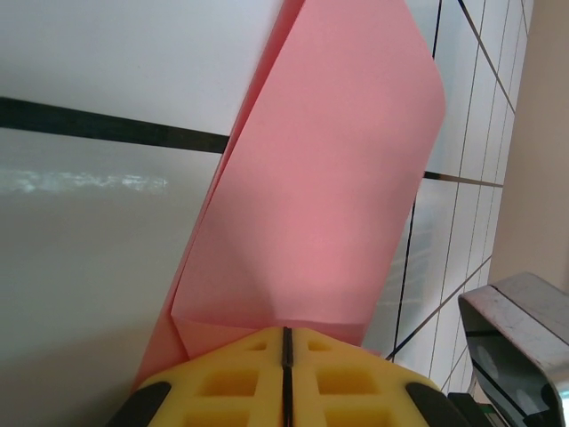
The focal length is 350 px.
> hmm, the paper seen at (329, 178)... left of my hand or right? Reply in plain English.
With respect to the fingers, the paper seen at (329, 178) is located on the right.
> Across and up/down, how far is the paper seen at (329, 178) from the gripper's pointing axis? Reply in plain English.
To line the gripper up with the paper seen at (329, 178) in its own frame, it should move 0.5 inches to the right and 1.3 inches up.
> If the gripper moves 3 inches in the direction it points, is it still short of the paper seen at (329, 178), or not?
No
